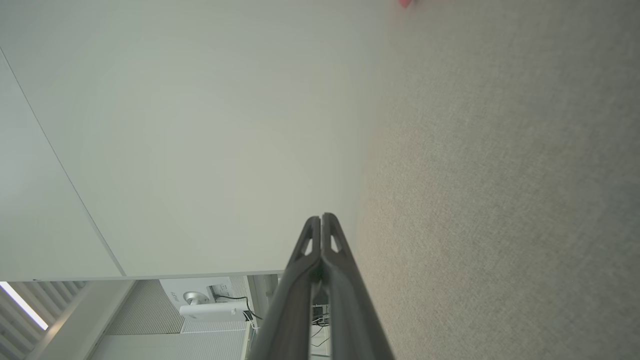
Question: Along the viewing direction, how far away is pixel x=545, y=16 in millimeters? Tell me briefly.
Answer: From the viewpoint of this photo, pixel x=545, y=16 is 117 mm away.

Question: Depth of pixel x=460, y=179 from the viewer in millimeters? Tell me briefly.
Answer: The distance from the camera to pixel x=460, y=179 is 196 mm.

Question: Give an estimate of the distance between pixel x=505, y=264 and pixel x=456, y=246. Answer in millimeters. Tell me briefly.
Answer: Measured point to point, pixel x=505, y=264 and pixel x=456, y=246 are 51 mm apart.

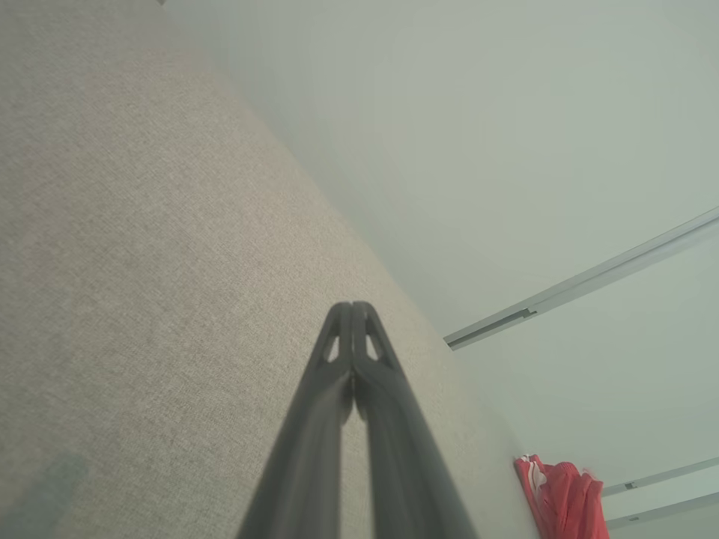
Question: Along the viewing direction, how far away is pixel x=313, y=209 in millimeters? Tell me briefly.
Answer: From the viewpoint of this photo, pixel x=313, y=209 is 417 mm away.

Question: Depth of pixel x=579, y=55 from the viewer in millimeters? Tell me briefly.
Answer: The distance from the camera to pixel x=579, y=55 is 656 mm.

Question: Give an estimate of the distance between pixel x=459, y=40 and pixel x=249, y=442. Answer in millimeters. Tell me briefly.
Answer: Measured point to point, pixel x=459, y=40 and pixel x=249, y=442 are 720 mm apart.

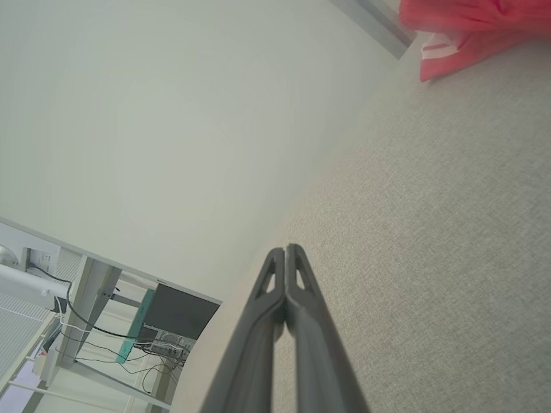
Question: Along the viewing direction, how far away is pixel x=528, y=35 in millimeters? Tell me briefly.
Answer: From the viewpoint of this photo, pixel x=528, y=35 is 203 mm away.

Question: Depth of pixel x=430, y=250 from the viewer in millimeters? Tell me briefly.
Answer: The distance from the camera to pixel x=430, y=250 is 201 mm.

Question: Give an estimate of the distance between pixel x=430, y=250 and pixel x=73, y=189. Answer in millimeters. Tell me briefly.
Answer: Measured point to point, pixel x=430, y=250 and pixel x=73, y=189 are 952 mm apart.

